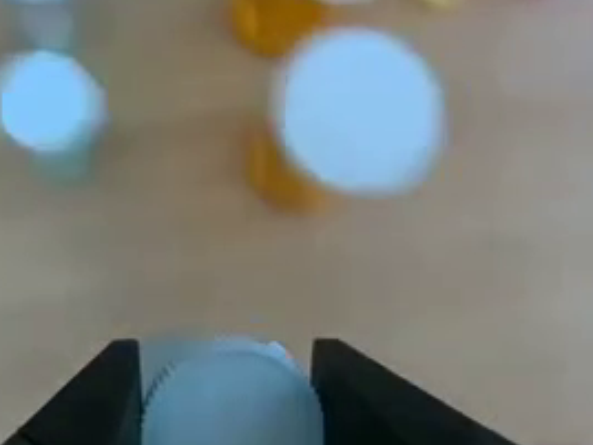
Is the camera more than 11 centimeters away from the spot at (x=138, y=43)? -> yep
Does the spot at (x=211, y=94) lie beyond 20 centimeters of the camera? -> yep
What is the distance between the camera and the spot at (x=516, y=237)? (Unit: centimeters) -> 28.0 centimeters
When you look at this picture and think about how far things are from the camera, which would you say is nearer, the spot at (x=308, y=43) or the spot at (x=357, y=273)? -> the spot at (x=308, y=43)
